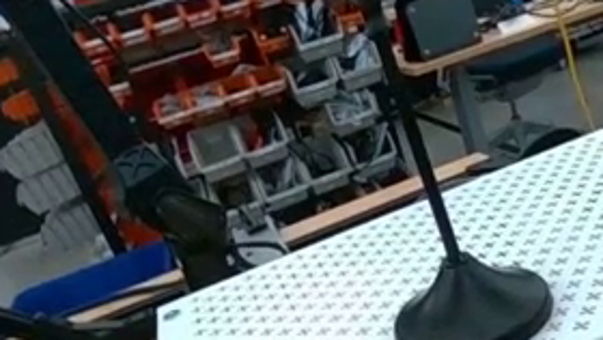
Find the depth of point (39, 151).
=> Roughly 284.0 cm.
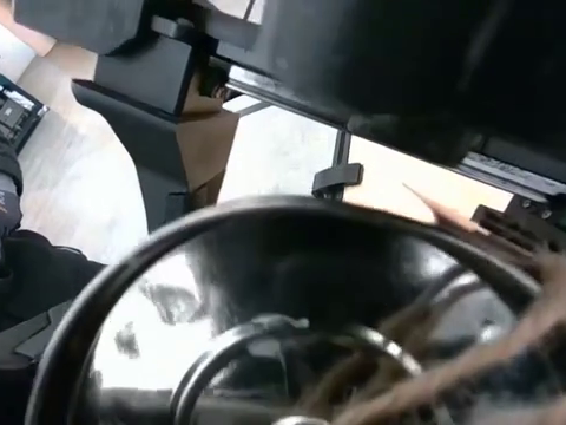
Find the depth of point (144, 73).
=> Roughly 8.1 cm.
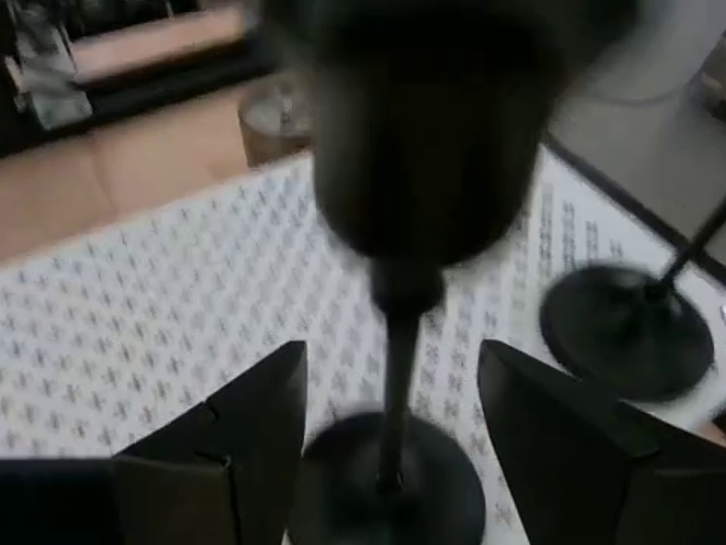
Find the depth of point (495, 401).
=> Roughly 9.6 cm.
